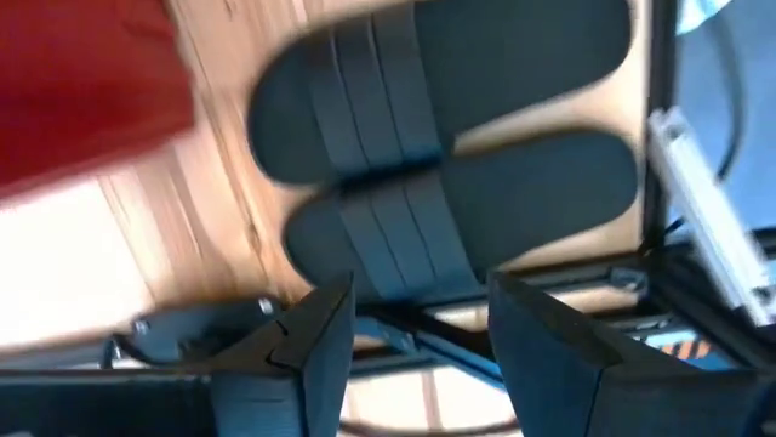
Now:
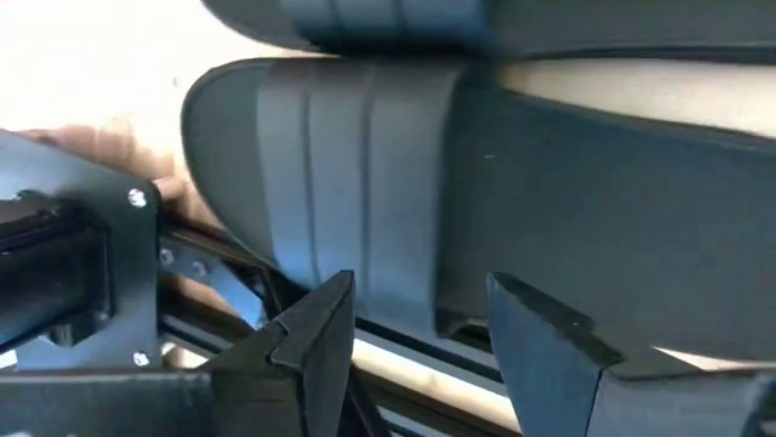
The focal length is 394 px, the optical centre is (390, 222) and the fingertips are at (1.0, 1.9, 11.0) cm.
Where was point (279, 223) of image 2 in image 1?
[378, 277]
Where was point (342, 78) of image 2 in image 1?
[383, 190]
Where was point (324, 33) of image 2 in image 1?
[363, 172]
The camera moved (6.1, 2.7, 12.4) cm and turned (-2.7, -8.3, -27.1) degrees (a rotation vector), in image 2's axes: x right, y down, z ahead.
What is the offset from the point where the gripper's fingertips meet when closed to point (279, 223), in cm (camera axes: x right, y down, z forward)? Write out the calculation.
Same point in image 1: (378, 277)
Lens distortion: small
Corrected for the turn = (378, 277) rotated by (2.7, 8.3, 27.1) degrees = (414, 261)
Parallax in x = 414 − 279 = 135 px
Pixels from centre = 414 − 390 = 24 px
Depth = (focal length × move right − pixels from centre × move ahead) ÷ parallax = (394 × 6.1 − 24 × 12.4) ÷ 135 = (2403.4 − 297.6) ÷ 135 = 2105.8 ÷ 135 = 15.6 cm
Right of the camera = (x − centre x) × depth ÷ focal length = (279 − 390) × 15.6 ÷ 394 = -4.4 cm
Down from the camera = (y − centre y) × depth ÷ focal length = (223 − 222) × 15.6 ÷ 394 = 0.0 cm
Offset = (right, down, depth) − fingertips = (-4.4, 0.0, 15.6) − (1.0, 1.9, 11.0) = (-5.4, -1.9, 4.6) cm
Between the fingers? no
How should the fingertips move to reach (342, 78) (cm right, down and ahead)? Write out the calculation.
Same point in image 1: (383, 190)
Lens distortion: small
Corrected for the turn = (383, 190) rotated by (2.7, 8.3, 27.1) degrees = (458, 185)
Parallax in x = 458 − 342 = 116 px
Pixels from centre = 458 − 390 = 68 px
Depth = (focal length × move right − pixels from centre × move ahead) ÷ parallax = (394 × 6.1 − 68 × 12.4) ÷ 116 = (2403.4 − 843.2) ÷ 116 = 1560.2 ÷ 116 = 13.5 cm
Right of the camera = (x − centre x) × depth ÷ focal length = (342 − 390) × 13.5 ÷ 394 = -1.6 cm
Down from the camera = (y − centre y) × depth ÷ focal length = (78 − 222) × 13.5 ÷ 394 = -4.9 cm
Offset = (right, down, depth) − fingertips = (-1.6, -4.9, 13.5) − (1.0, 1.9, 11.0) = (-2.6, -6.8, 2.5) cm
Between the fingers? no
